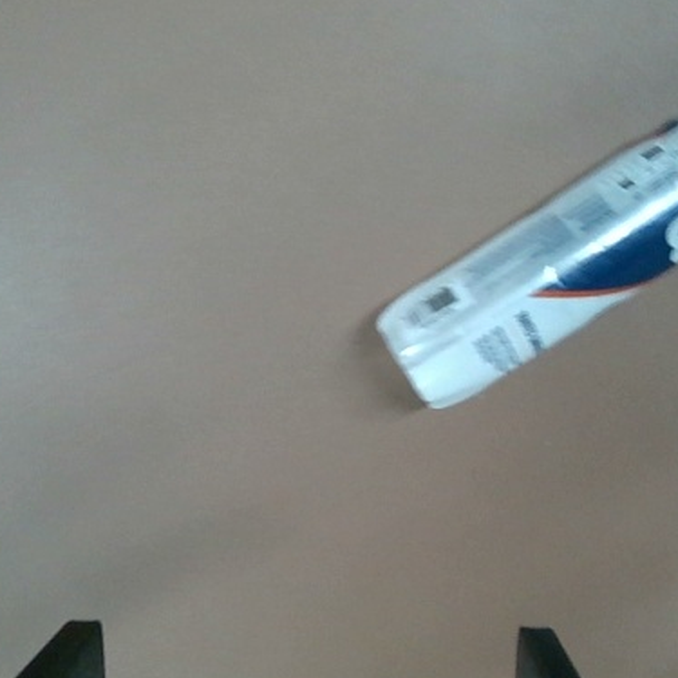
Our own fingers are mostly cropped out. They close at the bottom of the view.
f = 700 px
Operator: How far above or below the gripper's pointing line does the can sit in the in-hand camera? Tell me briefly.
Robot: A correction of 11.7 cm up.
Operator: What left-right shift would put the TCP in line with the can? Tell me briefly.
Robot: 12.8 cm right or so.
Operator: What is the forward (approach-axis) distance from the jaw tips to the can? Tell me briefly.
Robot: 23.8 cm along the approach axis.
